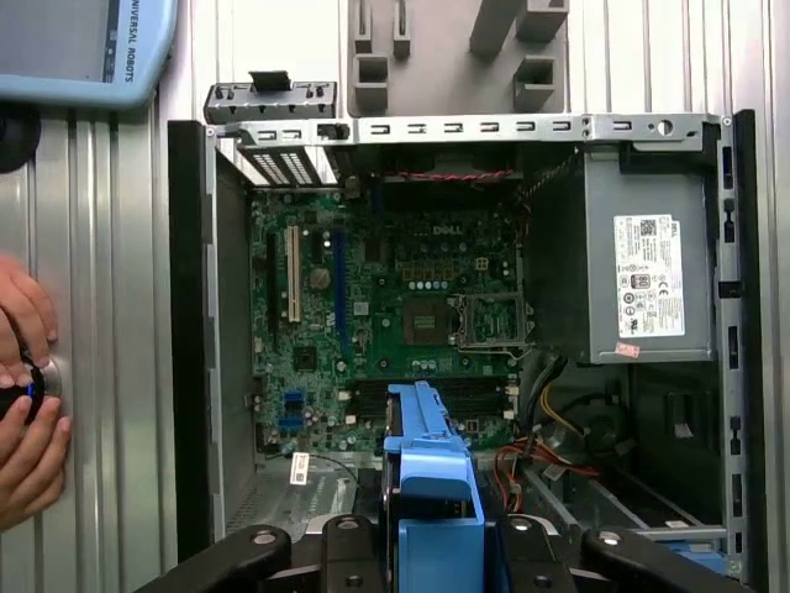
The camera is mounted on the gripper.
If the camera were level and pointing due north, would the large grey power-supply box at x=621, y=253 be toward the east or west? east
For a narrow frame that holds only half the photo, left or right, which half should go in so the large grey power-supply box at x=621, y=253 is excluded? left
